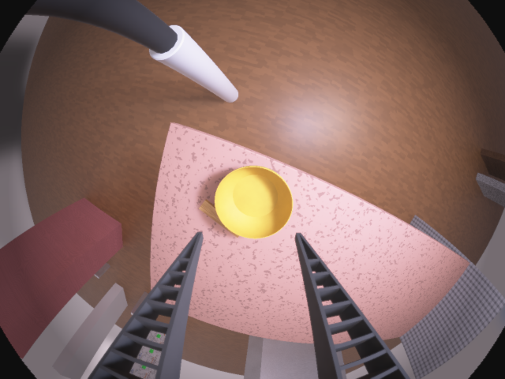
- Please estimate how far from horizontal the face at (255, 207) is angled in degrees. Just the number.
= 0
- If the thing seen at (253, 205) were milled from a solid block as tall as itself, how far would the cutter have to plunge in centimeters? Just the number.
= 4.3
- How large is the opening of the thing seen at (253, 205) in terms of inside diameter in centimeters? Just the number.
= 13.9
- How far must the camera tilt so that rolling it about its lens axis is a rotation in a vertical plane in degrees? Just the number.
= 71
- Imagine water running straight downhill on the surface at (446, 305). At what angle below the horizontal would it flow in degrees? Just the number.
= 90
